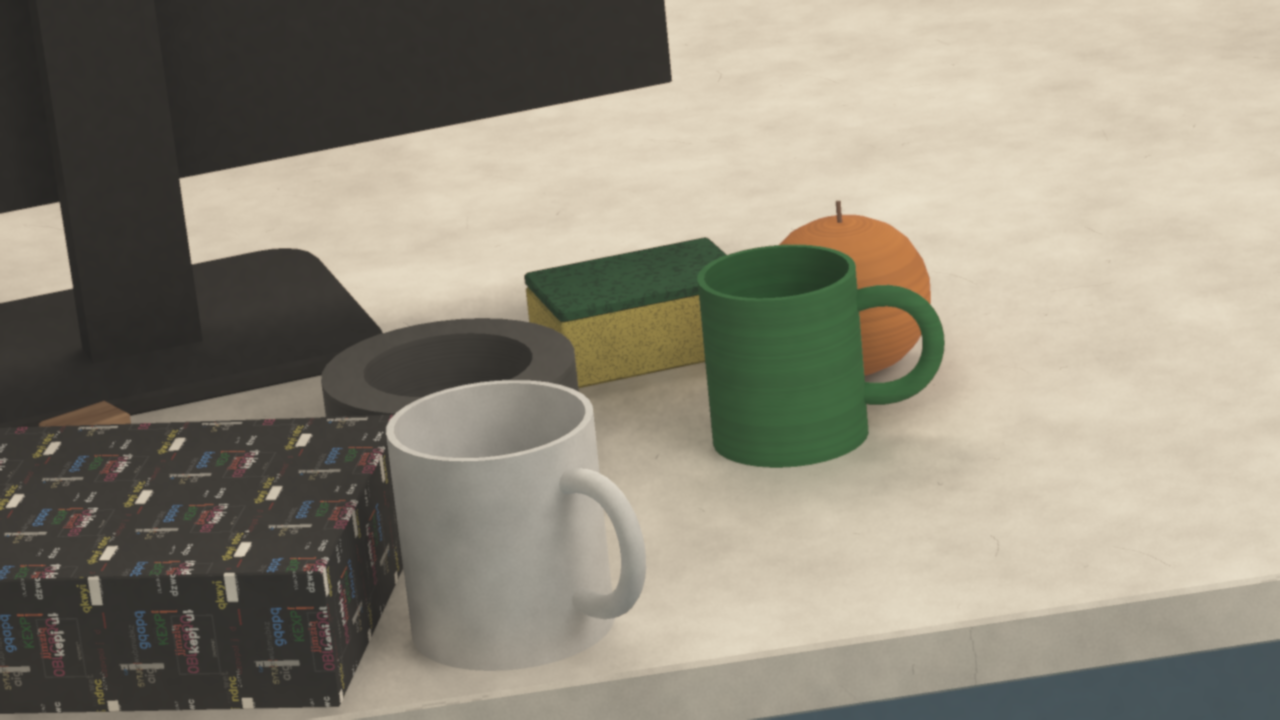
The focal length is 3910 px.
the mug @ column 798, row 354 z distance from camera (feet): 5.6
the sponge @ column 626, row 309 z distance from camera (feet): 6.0
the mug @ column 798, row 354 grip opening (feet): 0.3
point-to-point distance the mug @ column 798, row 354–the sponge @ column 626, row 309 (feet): 0.5
